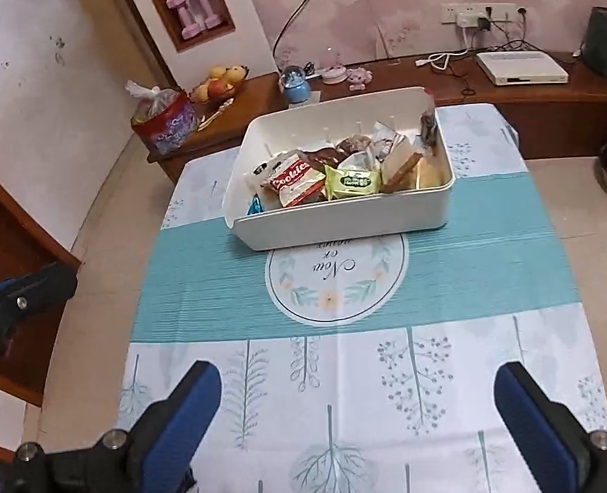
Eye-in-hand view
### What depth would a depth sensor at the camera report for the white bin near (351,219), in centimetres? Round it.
44

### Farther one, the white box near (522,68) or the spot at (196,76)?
spot at (196,76)

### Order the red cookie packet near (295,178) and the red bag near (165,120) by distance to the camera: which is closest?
red cookie packet

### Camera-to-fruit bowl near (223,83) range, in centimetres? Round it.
124

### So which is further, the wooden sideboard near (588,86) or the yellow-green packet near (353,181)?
wooden sideboard

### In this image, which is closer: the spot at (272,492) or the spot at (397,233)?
spot at (272,492)

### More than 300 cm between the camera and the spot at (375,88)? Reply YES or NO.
NO

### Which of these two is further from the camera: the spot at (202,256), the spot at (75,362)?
spot at (75,362)

